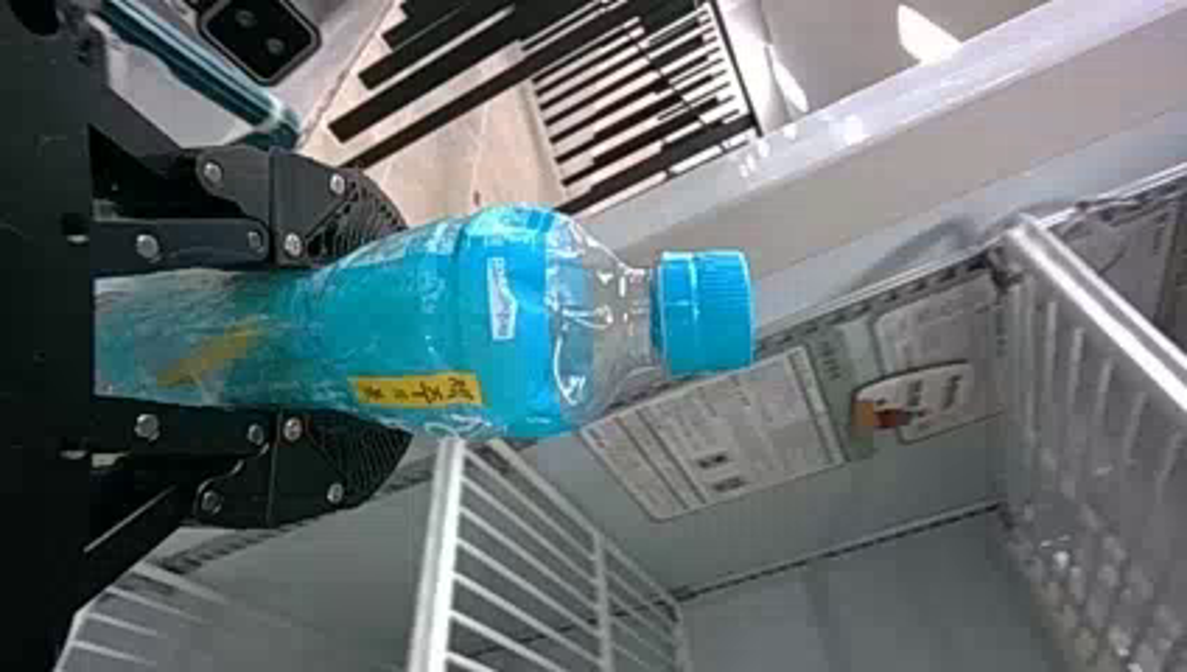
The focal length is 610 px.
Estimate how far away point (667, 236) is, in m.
0.28
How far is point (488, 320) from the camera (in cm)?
10.7
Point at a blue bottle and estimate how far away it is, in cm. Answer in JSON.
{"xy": [471, 331], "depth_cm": 10.7}
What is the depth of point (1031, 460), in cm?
35.9
